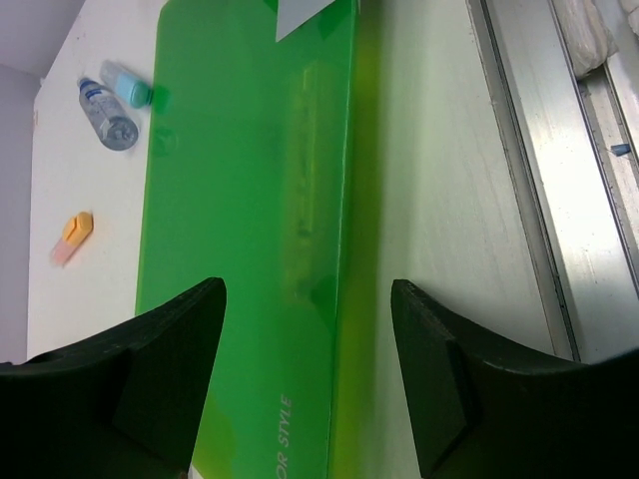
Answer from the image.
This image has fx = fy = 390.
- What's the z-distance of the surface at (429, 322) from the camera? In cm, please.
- The surface at (429, 322) has a depth from the camera of 9.8 centimetres.
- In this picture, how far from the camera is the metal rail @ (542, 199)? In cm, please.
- Looking through the camera, the metal rail @ (542, 199) is about 11.9 centimetres away.
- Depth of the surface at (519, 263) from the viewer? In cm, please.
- Relative to the camera, the surface at (519, 263) sits at a depth of 12.2 centimetres.
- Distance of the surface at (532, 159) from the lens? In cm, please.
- The surface at (532, 159) sits 12.2 centimetres from the camera.
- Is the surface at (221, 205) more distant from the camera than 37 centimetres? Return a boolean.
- false
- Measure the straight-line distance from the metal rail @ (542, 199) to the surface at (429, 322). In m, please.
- Straight-line distance, the metal rail @ (542, 199) to the surface at (429, 322): 0.057 metres.
